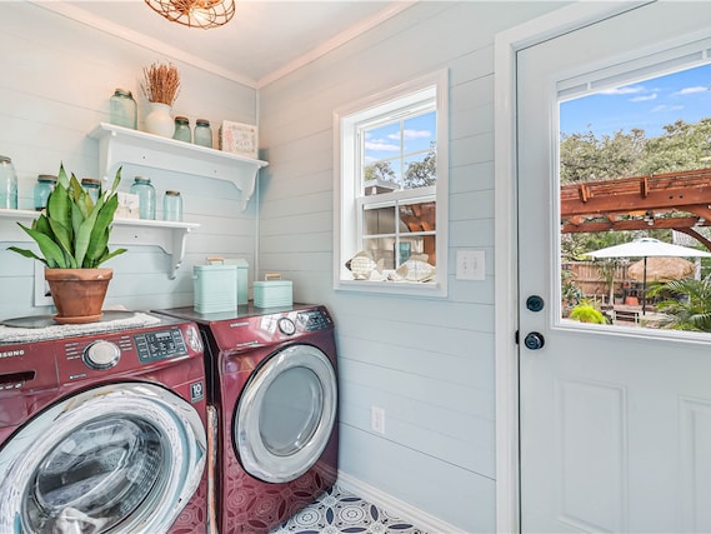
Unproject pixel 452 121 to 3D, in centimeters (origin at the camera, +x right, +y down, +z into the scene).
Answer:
(41, -61, 166)

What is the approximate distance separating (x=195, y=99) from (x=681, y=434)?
271cm

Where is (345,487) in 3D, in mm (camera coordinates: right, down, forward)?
(-53, 1161, 2078)

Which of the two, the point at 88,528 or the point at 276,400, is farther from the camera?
the point at 276,400

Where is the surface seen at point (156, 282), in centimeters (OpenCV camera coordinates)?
(-109, 8, 216)

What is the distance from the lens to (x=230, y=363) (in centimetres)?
160

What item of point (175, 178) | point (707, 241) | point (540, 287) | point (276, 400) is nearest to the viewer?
point (707, 241)

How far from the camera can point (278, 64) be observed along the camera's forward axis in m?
2.37

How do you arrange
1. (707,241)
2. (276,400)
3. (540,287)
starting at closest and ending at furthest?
(707,241) < (540,287) < (276,400)

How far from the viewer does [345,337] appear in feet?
6.86

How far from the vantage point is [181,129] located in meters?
2.15

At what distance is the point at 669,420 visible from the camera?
4.03ft

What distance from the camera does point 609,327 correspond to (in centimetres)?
135

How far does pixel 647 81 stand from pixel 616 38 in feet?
0.59

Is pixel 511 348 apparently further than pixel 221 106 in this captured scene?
No

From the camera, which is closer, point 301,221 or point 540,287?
point 540,287

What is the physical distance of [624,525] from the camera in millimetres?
1319

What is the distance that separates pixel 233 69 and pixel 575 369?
243 centimetres

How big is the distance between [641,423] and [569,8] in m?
1.42

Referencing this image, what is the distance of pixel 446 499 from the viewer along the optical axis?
170cm

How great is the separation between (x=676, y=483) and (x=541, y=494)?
43 centimetres

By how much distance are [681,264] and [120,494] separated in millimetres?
2033

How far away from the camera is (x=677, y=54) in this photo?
1.21 metres
